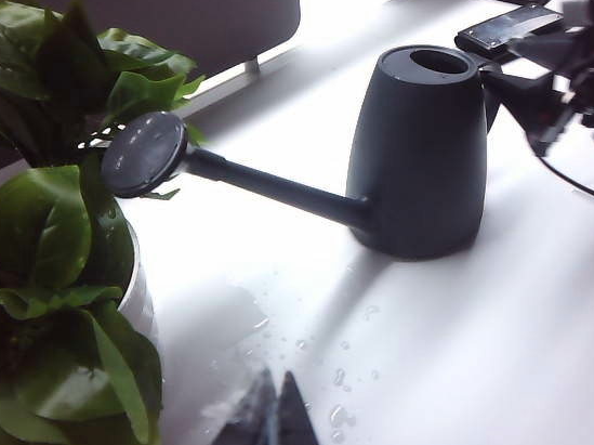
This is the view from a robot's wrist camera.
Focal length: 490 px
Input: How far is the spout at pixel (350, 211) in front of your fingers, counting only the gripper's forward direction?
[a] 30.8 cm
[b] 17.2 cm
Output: [a]
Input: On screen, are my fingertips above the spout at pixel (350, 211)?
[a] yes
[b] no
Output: [b]
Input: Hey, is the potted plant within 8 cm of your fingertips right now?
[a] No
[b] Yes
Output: [a]
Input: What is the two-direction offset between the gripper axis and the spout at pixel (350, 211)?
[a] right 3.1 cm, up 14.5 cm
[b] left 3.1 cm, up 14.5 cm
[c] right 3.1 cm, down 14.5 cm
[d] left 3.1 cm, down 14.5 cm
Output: [c]
